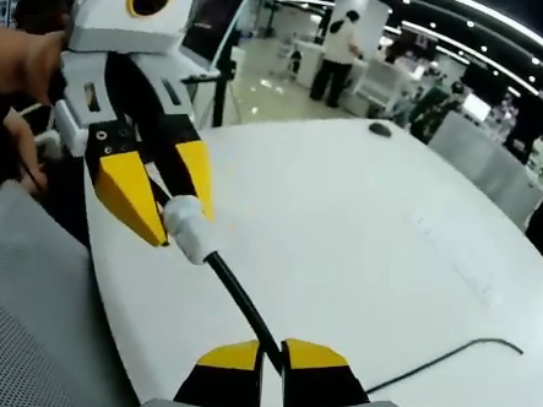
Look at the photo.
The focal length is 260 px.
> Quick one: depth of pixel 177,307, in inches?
11in
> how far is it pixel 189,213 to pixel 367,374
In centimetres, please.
29cm
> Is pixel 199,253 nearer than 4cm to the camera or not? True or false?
false
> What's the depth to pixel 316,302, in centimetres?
33cm
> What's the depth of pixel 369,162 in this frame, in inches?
27in
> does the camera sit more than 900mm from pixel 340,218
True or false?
false
